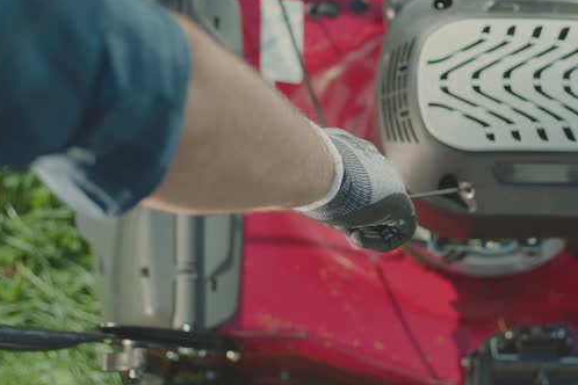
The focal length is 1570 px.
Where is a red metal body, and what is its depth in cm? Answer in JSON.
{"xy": [459, 314], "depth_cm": 133.8}
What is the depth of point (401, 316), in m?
1.329
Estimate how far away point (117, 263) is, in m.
1.350
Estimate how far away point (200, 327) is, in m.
1.289
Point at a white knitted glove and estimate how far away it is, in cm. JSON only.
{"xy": [363, 196], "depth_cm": 104.2}
